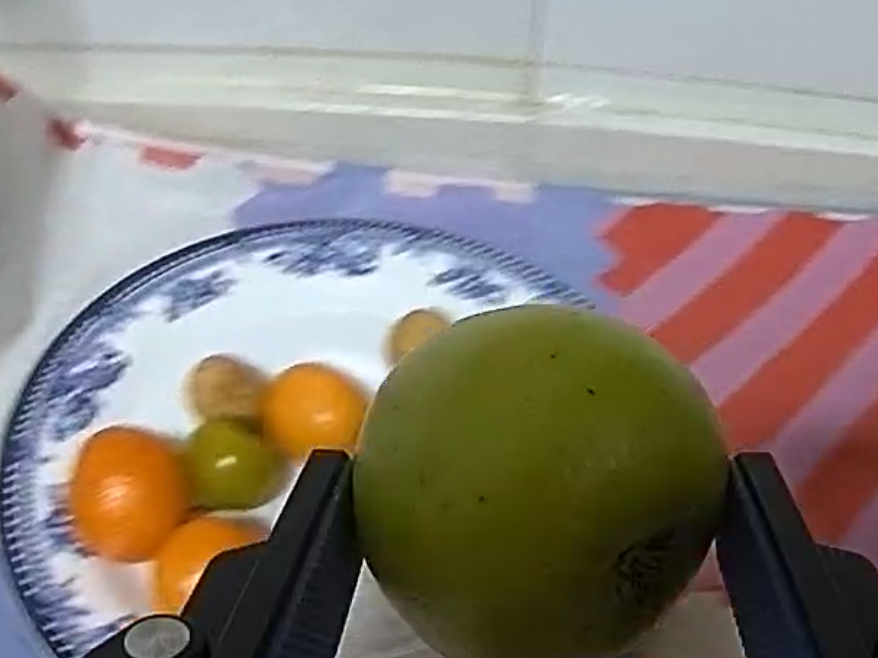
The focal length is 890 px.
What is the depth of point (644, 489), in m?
0.10
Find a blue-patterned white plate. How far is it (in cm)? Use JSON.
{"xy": [296, 290], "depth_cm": 32.9}
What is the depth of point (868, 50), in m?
0.37
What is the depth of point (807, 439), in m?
0.31
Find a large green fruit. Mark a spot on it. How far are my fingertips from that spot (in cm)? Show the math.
Where the fingertips would meet: pixel (537, 479), depth ≈ 13.1 cm
Large green fruit: pixel (536, 467), depth ≈ 9.6 cm
Ahead = object depth - fingertip depth = 9.6 - 13.1 = -3.5 cm
Right of the fingertips ≈ 0.0 cm
Down from the fingertips ≈ -1.1 cm
Straight-line distance = √(ahead² + right² + down²) = √((-3.5)² + 0.0² + (-1.1)²) = 3.7 cm
